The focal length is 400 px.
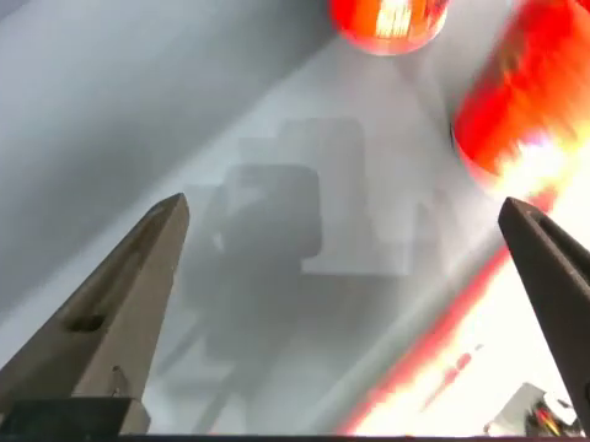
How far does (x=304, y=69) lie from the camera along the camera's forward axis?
23.1 cm

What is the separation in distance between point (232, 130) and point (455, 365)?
0.534ft

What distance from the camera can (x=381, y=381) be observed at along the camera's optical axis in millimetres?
173

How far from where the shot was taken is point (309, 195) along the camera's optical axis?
0.674ft

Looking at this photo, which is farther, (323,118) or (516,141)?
(323,118)

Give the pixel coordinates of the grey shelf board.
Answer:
(108, 123)

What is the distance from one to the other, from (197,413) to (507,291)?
15.2 cm

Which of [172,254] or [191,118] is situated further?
[191,118]

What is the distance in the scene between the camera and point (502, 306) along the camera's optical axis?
0.607ft

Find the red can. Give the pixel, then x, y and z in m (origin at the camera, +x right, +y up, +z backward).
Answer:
(527, 98), at (0.087, 0.046, -0.147)

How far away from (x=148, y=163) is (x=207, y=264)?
0.067 m

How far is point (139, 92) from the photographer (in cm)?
23.8

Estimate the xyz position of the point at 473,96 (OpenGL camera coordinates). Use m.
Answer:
(0.082, 0.057, -0.182)

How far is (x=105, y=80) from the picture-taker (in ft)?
0.800

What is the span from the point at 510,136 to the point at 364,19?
95 mm

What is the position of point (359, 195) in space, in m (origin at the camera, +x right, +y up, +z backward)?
(0.032, 0.012, -0.202)

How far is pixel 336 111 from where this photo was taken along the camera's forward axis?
22.0cm

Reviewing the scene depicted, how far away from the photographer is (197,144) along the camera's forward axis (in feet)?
0.730

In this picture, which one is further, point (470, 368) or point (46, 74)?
point (46, 74)
